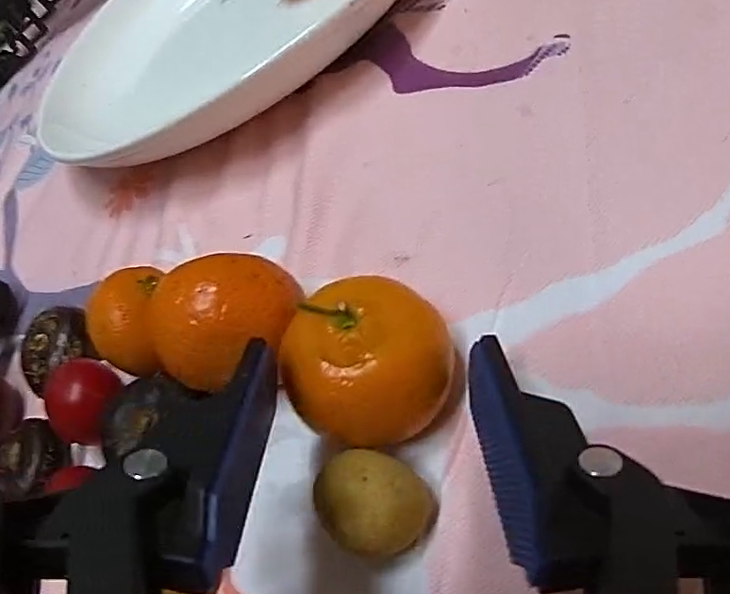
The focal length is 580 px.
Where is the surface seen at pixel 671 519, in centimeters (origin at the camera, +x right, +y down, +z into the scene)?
(4.2, 3.3, 6.9)

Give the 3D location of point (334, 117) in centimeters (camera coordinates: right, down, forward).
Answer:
(-1.2, -6.7, 21.1)

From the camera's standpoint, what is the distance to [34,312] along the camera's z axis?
25.0 cm

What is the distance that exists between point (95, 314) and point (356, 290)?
0.10 m

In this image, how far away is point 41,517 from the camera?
2.93 inches

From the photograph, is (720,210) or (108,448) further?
(108,448)

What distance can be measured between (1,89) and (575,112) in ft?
1.86

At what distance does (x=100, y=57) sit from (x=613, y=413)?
35.6 centimetres

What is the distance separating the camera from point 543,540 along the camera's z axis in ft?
0.24

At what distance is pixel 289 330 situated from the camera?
0.14m

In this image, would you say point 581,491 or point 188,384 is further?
point 188,384

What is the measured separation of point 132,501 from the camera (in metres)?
0.07

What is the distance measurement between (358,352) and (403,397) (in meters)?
0.01

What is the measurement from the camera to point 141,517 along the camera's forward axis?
7.3 centimetres

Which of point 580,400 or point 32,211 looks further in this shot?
point 32,211

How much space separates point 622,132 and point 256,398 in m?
0.12

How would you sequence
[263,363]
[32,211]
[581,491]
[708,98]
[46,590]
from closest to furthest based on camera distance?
[581,491] → [263,363] → [708,98] → [46,590] → [32,211]

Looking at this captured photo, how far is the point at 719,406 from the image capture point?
109 millimetres

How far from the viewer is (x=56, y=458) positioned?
180mm

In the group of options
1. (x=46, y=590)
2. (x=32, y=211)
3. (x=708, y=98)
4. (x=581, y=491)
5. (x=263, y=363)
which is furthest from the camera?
(x=32, y=211)

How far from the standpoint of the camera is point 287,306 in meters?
0.15

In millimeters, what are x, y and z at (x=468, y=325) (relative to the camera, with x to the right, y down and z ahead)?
(27, 8, 150)

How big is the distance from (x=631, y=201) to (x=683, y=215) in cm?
1.5
